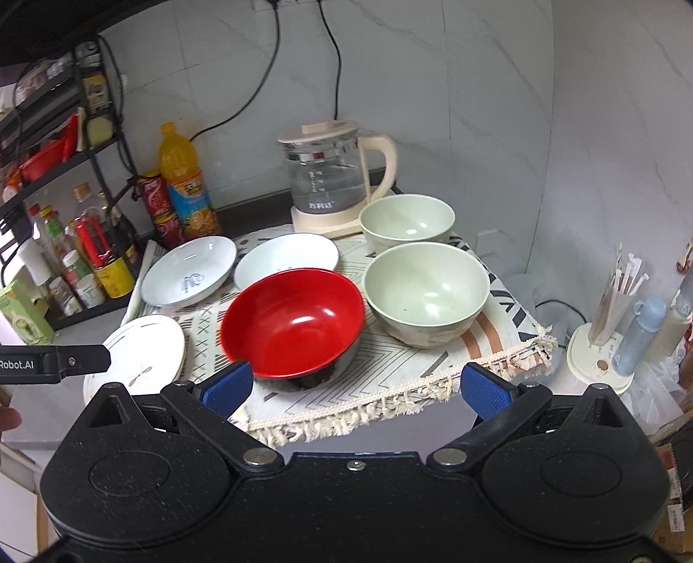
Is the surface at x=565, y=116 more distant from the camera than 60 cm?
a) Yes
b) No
a
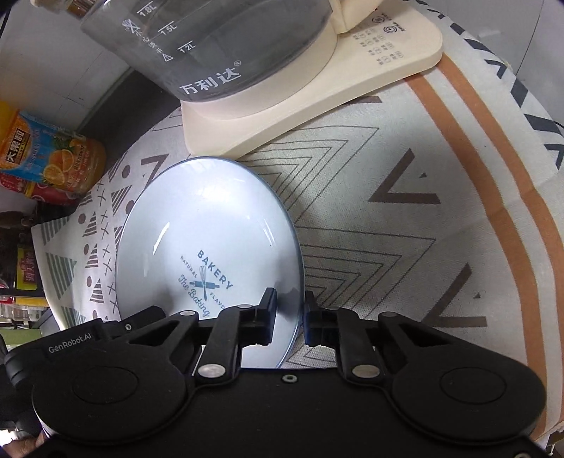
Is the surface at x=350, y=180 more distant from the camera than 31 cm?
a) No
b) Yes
a
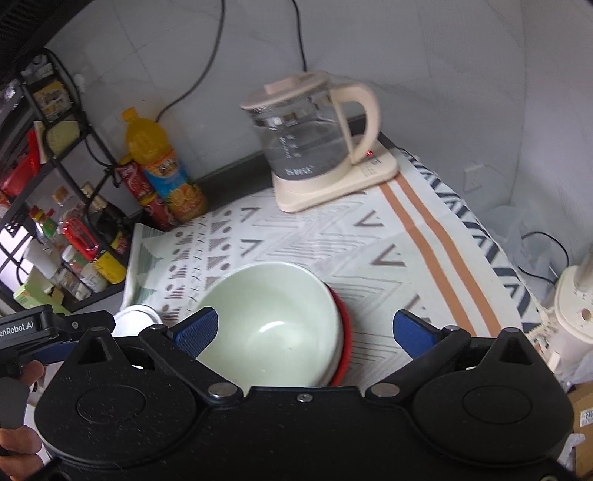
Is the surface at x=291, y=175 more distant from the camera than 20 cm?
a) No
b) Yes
b
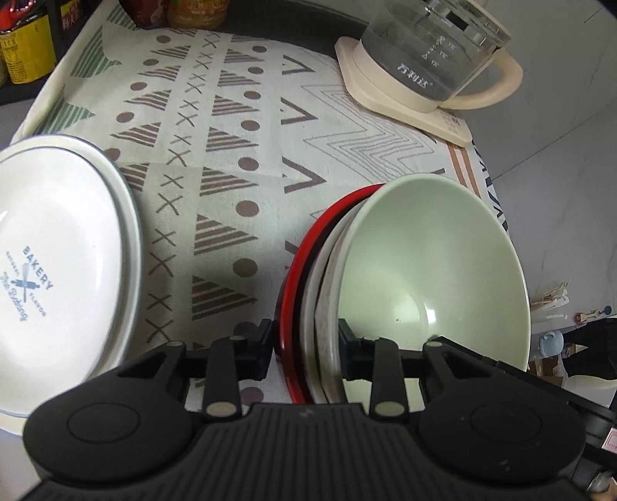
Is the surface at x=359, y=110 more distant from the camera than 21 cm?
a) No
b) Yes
b
